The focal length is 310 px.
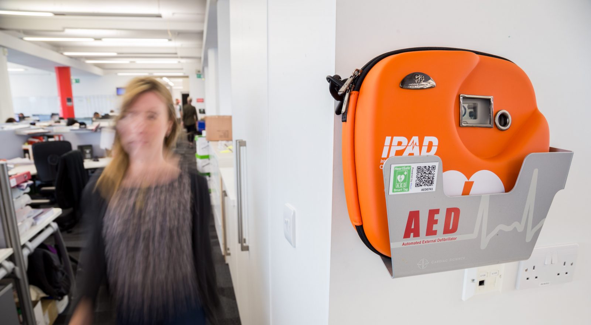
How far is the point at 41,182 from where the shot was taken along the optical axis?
158 inches

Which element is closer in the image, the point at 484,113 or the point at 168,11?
the point at 484,113

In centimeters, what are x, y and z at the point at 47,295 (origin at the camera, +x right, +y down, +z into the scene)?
(-168, 90, 213)

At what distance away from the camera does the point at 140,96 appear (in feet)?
4.14

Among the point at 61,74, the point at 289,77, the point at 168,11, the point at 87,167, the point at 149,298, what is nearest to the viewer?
the point at 289,77

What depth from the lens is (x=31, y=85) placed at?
15633 mm

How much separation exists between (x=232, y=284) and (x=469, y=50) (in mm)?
2625

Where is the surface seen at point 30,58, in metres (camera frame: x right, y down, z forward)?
(-8.04, -3.16, 9.50)

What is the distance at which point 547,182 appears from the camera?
0.55 meters

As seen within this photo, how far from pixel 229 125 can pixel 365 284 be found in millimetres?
3435

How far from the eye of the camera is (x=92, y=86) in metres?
15.9

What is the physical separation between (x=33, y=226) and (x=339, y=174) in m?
2.41

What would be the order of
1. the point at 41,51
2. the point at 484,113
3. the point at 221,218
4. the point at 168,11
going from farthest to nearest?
the point at 41,51
the point at 168,11
the point at 221,218
the point at 484,113

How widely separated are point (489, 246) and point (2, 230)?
2330mm

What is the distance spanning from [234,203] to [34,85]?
63.0ft

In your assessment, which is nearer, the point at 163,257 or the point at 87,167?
the point at 163,257

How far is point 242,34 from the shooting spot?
1.41 m

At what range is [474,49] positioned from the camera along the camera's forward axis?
614 mm

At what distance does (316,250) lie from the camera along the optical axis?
639 millimetres

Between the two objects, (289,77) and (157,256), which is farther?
(157,256)

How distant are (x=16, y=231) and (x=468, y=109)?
2.33m

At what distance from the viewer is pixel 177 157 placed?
1.42m

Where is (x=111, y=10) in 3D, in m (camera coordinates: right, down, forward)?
(-3.72, -3.07, 6.33)
